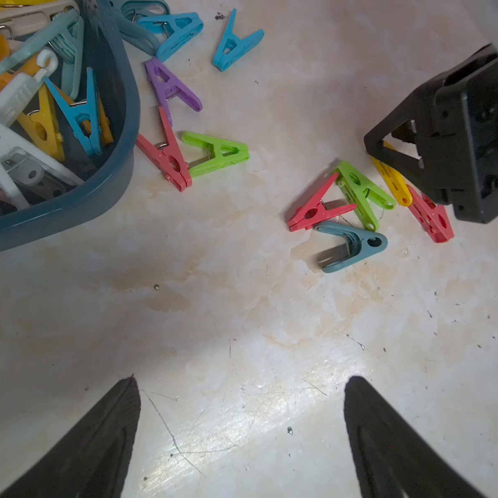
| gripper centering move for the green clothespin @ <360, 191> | Right 98 millimeters; up 22 millimeters |
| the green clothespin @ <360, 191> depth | 219 millimeters |
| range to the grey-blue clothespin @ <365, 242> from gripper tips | 154 millimeters |
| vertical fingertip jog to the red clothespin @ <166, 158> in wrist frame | Up 51 millimeters |
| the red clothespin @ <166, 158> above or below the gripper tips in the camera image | Above |
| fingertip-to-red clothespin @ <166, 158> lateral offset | Left 46 millimeters |
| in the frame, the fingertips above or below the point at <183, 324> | Below |
